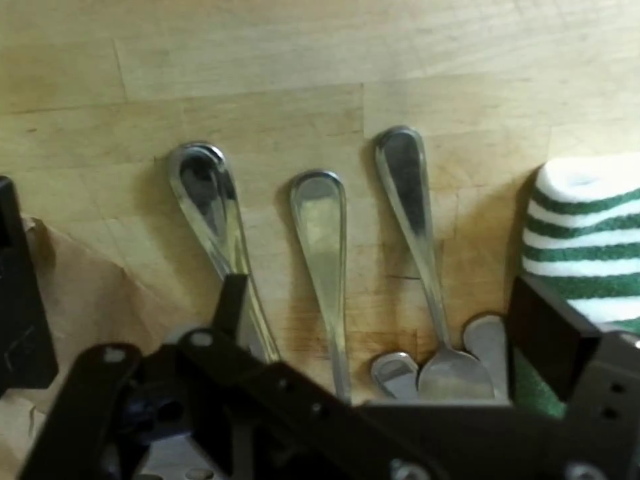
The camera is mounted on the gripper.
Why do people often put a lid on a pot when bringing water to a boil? A lid traps heat, so the water boils sooner.
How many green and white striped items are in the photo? There is one green and white striped item.
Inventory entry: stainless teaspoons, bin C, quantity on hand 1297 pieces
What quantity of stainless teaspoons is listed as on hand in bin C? 1297 pieces
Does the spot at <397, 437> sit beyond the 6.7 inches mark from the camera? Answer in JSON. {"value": false}
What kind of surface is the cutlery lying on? It is lying on a light wooden surface.
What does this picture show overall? A black robotic gripper is over several pieces of metal cutlery, with a green and white striped cloth item on the right and brown paper-like material on the left.
